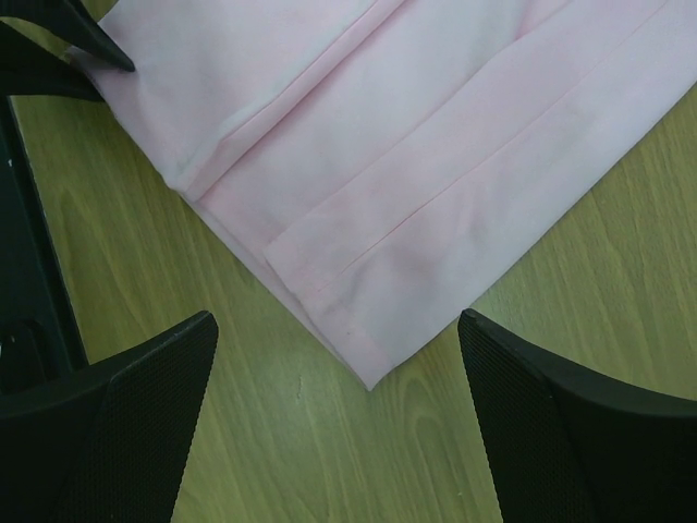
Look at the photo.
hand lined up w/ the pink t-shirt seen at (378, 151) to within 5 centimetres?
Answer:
yes
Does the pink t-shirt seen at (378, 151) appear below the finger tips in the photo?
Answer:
no
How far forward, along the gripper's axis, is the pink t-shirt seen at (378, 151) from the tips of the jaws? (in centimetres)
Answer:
12.2 centimetres
